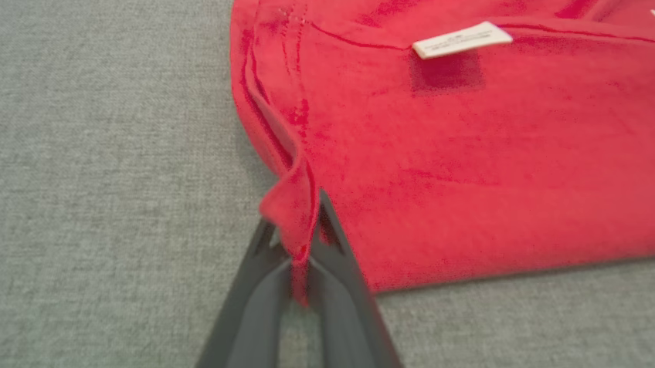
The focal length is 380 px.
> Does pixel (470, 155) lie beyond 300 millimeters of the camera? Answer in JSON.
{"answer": false}
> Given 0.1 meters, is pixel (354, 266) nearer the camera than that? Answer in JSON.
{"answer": true}
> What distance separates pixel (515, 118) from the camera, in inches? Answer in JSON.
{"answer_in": 5}
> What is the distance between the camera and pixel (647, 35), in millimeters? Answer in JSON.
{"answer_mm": 164}
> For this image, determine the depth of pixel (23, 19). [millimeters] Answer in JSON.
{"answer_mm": 145}
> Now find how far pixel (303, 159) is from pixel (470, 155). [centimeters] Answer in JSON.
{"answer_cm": 5}
